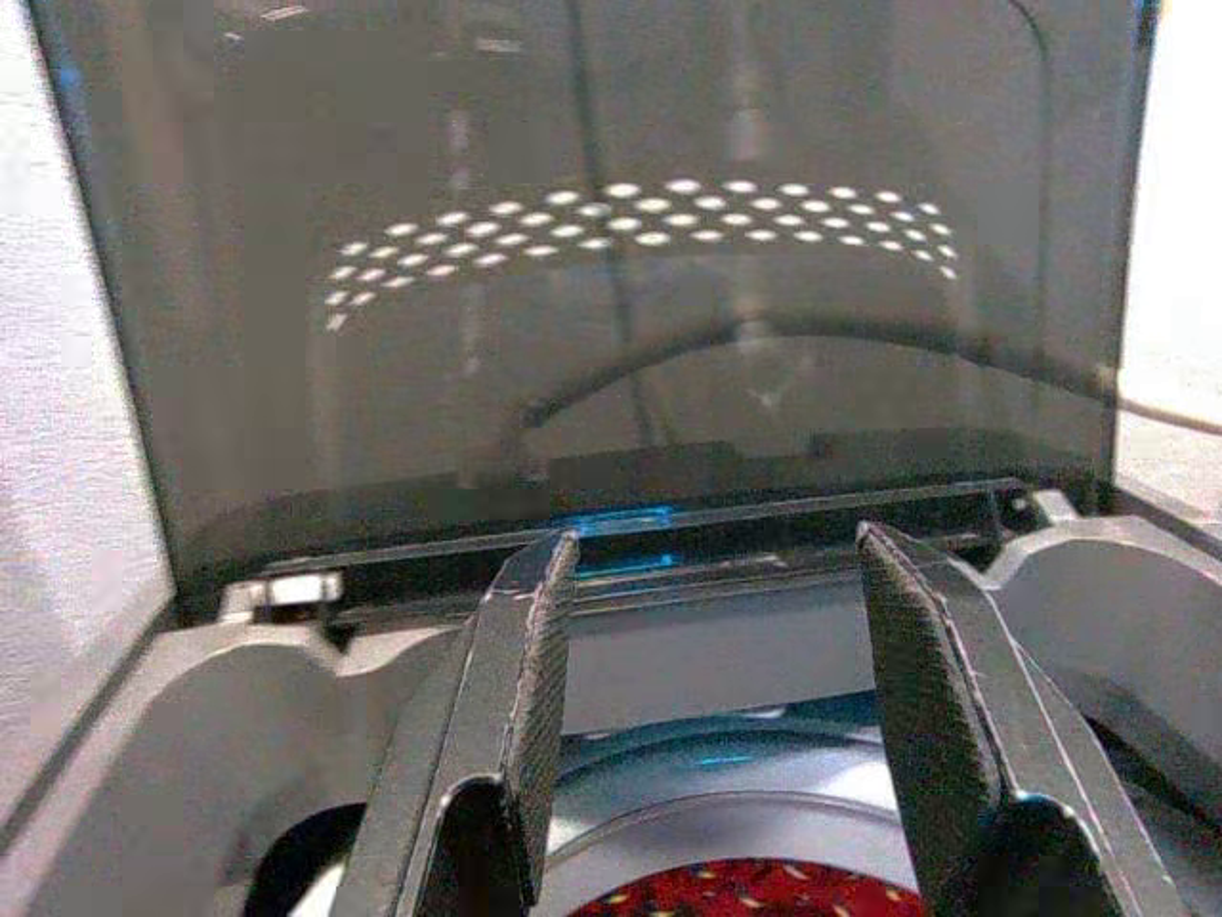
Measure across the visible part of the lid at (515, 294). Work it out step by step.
Actual size: about 42.1 cm
Edges: (113, 294), (1121, 294)
Apparent size = 1121 - 113 = 1008 px
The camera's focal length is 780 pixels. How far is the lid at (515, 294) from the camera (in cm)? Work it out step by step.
Distance = focal length * actual size / apparent size = 780 * 42.1 / 1008 = 32.6 cm
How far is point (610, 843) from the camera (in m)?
0.376
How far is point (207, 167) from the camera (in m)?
0.291
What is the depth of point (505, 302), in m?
0.318
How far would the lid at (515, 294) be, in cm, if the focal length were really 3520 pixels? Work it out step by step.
Distance = focal length * actual size / apparent size = 3520 * 42.1 / 1008 = 147.0 cm
